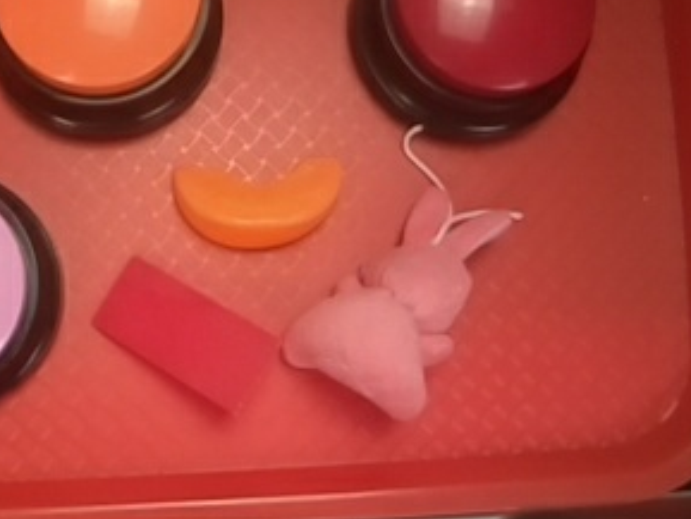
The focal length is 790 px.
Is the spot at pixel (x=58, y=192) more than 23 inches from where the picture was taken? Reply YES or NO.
NO.
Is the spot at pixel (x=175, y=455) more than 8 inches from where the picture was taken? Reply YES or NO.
YES.
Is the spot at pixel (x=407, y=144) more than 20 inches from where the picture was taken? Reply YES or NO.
NO.
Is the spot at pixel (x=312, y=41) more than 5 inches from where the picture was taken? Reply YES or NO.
YES.
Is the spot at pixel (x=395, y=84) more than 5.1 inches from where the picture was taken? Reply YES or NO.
YES.
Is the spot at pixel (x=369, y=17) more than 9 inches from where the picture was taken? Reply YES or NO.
YES.
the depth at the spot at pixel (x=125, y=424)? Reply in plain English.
From the viewpoint of this photo, the spot at pixel (x=125, y=424) is 10.9 inches away.
